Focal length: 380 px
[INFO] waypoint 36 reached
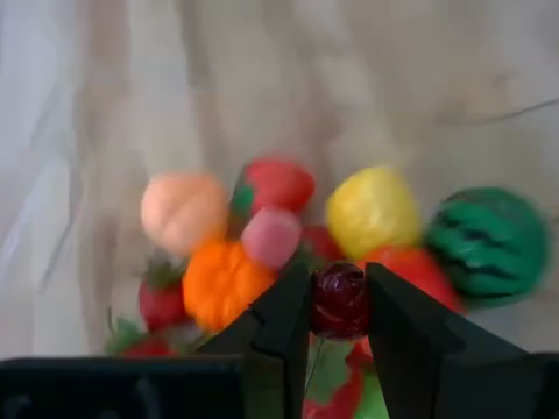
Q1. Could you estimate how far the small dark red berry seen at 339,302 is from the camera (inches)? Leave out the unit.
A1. 3.8

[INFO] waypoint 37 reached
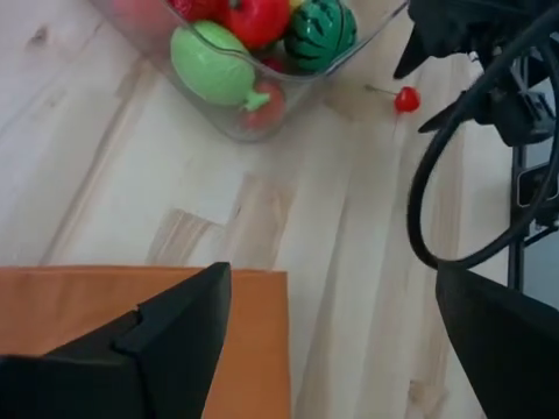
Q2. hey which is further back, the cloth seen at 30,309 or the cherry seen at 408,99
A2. cherry

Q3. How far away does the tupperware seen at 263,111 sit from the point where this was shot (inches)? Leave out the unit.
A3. 11.5

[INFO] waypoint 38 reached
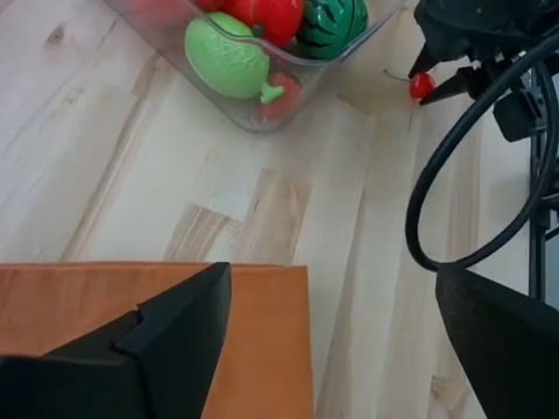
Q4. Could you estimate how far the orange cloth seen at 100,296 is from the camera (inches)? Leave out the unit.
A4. 9.1

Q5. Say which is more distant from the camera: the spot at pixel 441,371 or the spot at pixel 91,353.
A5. spot at pixel 441,371

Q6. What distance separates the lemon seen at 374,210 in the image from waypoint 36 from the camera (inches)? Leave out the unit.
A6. 7.8

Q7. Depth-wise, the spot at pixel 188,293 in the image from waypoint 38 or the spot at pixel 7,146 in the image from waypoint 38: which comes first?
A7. spot at pixel 188,293 in the image from waypoint 38

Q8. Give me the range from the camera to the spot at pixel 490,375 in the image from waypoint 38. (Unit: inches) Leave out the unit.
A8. 3.1

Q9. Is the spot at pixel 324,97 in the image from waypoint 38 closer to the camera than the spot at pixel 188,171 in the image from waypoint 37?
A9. no

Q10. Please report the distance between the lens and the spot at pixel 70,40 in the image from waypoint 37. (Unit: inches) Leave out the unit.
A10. 11.4

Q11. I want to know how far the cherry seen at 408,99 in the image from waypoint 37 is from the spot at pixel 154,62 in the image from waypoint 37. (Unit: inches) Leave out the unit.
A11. 9.0

